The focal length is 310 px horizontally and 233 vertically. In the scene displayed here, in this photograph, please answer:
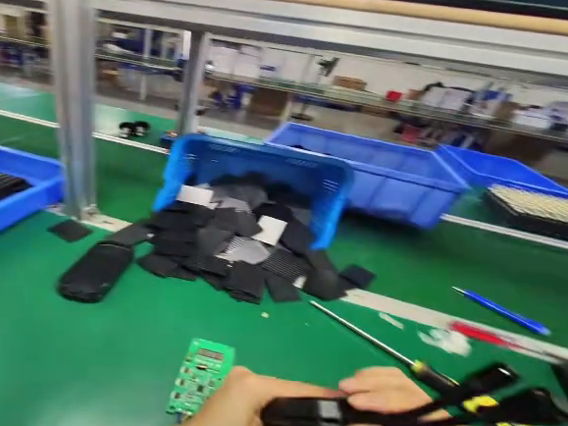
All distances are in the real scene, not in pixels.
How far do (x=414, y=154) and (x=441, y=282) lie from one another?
47.6 cm

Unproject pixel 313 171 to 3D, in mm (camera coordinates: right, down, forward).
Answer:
(57, -114, 648)

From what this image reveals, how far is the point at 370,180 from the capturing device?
77.5cm

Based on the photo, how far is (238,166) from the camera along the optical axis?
67.6 cm

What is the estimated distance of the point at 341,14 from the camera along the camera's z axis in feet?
0.962

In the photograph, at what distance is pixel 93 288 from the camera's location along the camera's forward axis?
0.414 m

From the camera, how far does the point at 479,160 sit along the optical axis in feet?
4.936

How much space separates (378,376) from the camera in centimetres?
29.1

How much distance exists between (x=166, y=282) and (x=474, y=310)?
0.714 metres

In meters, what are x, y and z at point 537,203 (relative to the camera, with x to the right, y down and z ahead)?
(0.706, -0.052, 1.057)

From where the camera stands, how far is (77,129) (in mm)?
409

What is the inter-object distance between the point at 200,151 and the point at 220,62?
11.885 ft

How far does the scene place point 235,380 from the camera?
306 mm

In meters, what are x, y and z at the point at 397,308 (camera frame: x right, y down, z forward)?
(0.171, 0.194, 0.587)

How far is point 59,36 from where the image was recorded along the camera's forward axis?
11.96 inches
